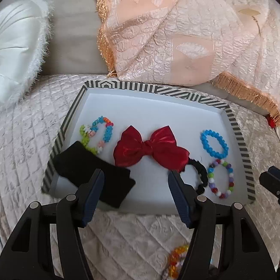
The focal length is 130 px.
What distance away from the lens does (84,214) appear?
0.064 metres

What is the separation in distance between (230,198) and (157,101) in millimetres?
242

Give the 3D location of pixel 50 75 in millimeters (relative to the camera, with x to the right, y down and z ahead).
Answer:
(-304, -222, 341)

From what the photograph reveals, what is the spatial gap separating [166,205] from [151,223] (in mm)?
33

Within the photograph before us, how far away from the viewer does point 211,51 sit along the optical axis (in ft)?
0.733

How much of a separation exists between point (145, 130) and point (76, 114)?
0.429 feet

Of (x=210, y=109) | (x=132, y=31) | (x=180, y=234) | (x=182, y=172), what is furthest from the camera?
(x=210, y=109)

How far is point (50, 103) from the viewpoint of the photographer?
0.840 ft

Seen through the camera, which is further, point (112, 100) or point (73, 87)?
point (73, 87)

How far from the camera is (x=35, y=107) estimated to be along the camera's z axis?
244mm

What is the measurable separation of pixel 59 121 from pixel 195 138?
10.60 inches

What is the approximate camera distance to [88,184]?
0.088 metres

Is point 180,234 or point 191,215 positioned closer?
point 191,215

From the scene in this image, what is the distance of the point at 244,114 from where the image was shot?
321 mm

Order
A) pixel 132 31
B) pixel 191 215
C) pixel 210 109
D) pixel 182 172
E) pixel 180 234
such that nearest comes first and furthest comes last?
pixel 191 215 → pixel 180 234 → pixel 182 172 → pixel 132 31 → pixel 210 109

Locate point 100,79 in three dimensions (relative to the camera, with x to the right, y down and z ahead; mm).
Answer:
(-107, -169, 329)

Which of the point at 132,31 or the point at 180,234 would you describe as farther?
the point at 132,31

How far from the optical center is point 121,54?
0.271m

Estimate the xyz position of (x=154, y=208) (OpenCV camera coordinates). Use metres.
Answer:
(0.020, 0.095, 0.166)

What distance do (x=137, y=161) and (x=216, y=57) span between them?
11.52 inches

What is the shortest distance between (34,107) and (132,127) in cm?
25.4

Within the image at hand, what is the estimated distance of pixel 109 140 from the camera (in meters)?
0.215

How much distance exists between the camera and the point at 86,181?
150 mm
